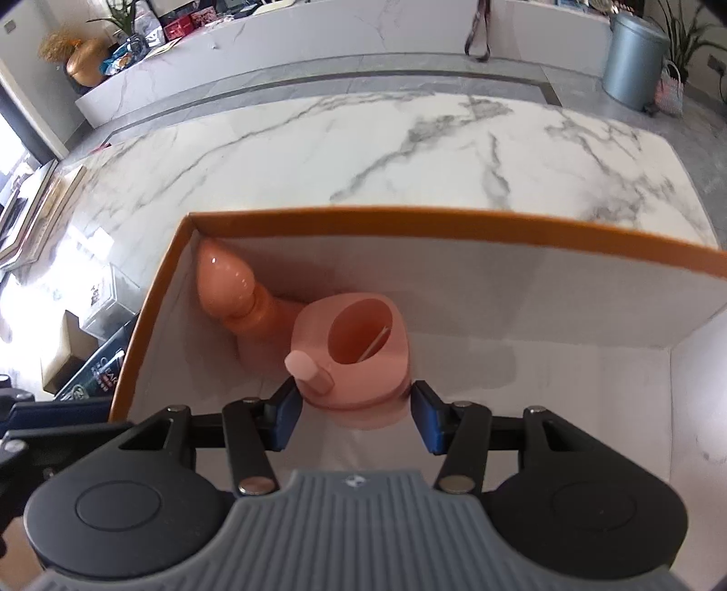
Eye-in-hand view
> Say which is more distant from the camera: the point at [533, 298] or the point at [582, 245].
The point at [533, 298].
> How far is the point at [410, 282] from where the picture was taken?
146 mm.
> Say how far the point at [264, 236] is from the point at [410, 282].
64 mm.
> What is the distance between the camera and the point at [264, 236]?
131 mm.
> Please report how much more distance separates the camera from the point at [383, 105] than from the point at [600, 548].
293 mm.
> What's the camera depth reading for the point at [346, 289]?
153 mm.
